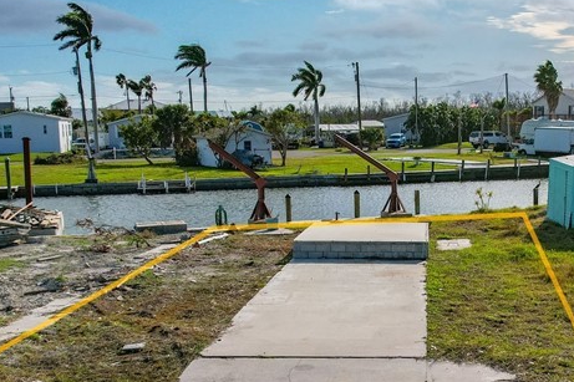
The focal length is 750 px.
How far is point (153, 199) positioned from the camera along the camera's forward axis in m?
39.8

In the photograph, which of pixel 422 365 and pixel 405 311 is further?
pixel 405 311

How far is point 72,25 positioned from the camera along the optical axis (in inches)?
2534

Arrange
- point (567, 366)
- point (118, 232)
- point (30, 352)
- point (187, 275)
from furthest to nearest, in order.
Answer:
point (118, 232) > point (187, 275) > point (30, 352) > point (567, 366)

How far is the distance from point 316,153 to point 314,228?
52.7 m

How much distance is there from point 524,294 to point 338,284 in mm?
3045

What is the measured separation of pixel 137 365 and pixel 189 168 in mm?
44919

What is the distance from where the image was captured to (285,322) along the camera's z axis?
9811mm

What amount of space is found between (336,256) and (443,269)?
7.60 ft

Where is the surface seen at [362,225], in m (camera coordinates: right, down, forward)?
(1.70, 0.78, 16.63)

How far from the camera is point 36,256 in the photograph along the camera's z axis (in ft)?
55.9

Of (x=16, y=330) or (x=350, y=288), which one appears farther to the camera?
(x=350, y=288)

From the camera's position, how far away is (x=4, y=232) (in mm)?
20162

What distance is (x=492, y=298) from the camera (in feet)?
35.1

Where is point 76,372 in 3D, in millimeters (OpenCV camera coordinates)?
(-2175, 1929, 8164)

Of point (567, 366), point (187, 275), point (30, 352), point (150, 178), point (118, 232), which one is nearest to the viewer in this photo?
point (567, 366)

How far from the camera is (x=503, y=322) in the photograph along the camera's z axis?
30.4ft

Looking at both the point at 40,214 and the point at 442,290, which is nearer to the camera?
the point at 442,290

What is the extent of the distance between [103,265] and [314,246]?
13.4 feet

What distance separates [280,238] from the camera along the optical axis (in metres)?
18.1

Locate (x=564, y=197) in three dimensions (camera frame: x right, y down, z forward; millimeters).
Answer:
(6681, 113, 17374)

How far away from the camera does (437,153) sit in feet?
220

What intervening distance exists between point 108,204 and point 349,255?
86.6 ft
